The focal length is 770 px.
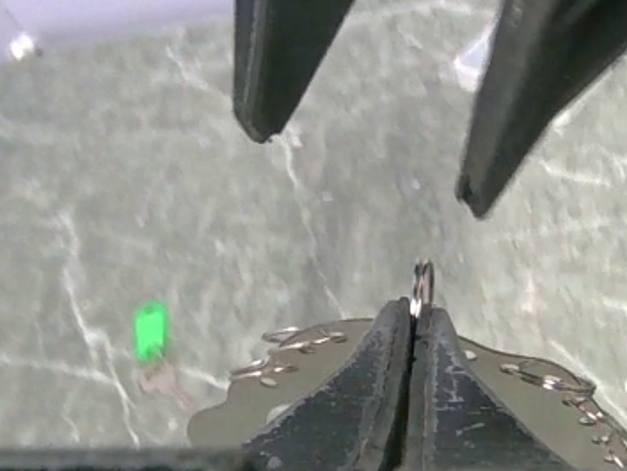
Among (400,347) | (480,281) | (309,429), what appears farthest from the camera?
(480,281)

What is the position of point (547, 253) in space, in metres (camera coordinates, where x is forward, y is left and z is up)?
(0.462, -0.146, -0.011)

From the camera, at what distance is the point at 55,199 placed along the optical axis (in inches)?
26.82

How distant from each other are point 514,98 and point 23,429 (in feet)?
1.553

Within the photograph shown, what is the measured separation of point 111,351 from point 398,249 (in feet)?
0.674

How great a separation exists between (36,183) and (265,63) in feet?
1.931

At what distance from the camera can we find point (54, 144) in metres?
0.737

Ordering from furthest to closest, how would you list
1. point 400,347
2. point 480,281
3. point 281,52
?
point 480,281 → point 281,52 → point 400,347

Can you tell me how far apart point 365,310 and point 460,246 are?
0.243ft

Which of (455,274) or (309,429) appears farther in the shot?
(455,274)

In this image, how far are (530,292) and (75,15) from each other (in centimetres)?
65.2

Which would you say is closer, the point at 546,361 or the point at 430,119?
the point at 546,361

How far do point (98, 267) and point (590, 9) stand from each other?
509mm

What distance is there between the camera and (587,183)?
0.484 m

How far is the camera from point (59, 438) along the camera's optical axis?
512 millimetres

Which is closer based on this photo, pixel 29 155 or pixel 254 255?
pixel 254 255

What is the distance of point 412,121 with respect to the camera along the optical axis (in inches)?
23.07

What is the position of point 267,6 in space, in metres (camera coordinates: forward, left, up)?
(0.158, 0.009, 0.046)

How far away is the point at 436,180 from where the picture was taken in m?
0.536

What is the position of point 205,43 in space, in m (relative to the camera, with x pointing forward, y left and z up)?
(0.767, 0.100, 0.185)

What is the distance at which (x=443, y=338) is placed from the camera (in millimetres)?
119

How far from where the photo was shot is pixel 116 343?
1.798 feet

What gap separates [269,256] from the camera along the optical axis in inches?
21.57
